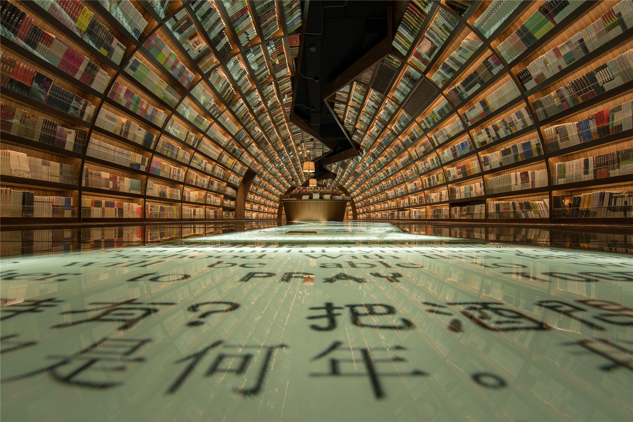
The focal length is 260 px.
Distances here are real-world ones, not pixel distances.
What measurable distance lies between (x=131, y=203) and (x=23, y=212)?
1853 millimetres

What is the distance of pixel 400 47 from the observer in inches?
175

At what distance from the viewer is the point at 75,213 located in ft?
11.7

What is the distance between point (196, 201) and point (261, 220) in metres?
4.10

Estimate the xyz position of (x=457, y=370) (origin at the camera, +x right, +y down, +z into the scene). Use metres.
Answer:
(0.14, 0.16, 0.26)

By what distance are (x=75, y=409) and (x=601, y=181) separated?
4596 mm

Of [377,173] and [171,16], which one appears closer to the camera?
[171,16]

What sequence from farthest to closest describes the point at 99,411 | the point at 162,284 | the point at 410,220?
the point at 410,220, the point at 162,284, the point at 99,411

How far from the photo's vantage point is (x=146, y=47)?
3.68 metres

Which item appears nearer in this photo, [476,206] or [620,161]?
[620,161]

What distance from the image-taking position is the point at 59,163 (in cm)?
335

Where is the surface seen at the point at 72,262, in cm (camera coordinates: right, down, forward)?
(-92, 20, 96)

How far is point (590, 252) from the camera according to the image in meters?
1.21

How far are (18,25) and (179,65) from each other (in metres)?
1.91

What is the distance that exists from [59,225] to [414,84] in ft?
20.1

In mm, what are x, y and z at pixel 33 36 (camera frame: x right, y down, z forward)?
(-3024, -1861, 2729)

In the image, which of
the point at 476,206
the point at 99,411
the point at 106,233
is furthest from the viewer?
the point at 476,206

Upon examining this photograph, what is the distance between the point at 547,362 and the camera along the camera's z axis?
28 cm

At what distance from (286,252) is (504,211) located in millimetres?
4712

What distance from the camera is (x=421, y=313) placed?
437 millimetres

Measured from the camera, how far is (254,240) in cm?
194

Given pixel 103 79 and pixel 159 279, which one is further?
pixel 103 79

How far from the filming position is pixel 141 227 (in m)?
3.59
